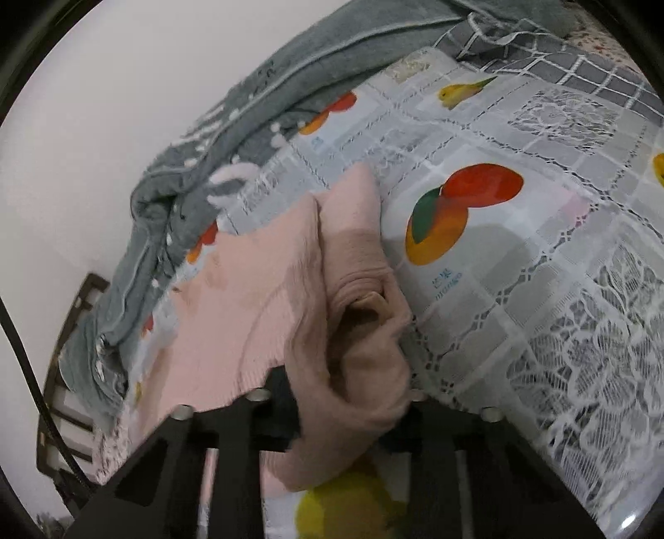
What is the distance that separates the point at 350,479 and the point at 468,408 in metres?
0.058

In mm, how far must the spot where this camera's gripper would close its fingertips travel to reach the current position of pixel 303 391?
55

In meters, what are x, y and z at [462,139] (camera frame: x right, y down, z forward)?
(0.092, -0.105, 0.151)

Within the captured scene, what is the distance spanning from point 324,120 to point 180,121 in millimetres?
592

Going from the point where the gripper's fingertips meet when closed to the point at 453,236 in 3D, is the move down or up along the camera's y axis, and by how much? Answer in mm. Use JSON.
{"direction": "up", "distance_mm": 59}

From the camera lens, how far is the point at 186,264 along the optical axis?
343 mm

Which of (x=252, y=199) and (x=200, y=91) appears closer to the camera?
(x=252, y=199)

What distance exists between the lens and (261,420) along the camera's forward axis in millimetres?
71

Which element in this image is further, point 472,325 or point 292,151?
point 292,151

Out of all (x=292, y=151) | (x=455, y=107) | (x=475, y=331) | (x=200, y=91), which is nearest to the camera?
(x=475, y=331)

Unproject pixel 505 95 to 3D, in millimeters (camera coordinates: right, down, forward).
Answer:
(146, -162, 139)

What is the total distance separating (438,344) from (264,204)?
0.256 metres

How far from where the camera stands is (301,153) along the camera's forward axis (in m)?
0.267

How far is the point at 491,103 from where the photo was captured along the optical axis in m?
0.147

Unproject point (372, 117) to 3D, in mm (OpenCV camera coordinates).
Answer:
(39, -181, 237)

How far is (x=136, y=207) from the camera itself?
0.350m

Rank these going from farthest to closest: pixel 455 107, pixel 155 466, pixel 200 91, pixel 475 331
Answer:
pixel 200 91
pixel 455 107
pixel 475 331
pixel 155 466

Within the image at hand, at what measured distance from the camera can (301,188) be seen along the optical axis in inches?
10.56

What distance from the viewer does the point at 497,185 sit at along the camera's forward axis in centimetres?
11.2

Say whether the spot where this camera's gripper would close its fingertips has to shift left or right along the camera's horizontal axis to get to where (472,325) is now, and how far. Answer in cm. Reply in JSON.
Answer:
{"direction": "right", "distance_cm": 5.2}

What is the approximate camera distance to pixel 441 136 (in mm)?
167

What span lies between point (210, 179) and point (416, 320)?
0.368 meters

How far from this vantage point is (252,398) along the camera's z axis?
0.251 feet

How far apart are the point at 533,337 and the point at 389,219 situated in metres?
0.117

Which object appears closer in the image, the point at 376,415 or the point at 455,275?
the point at 376,415

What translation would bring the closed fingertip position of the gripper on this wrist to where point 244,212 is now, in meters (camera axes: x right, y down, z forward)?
(-0.116, -0.124, 0.167)

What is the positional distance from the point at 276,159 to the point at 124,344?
0.590 m
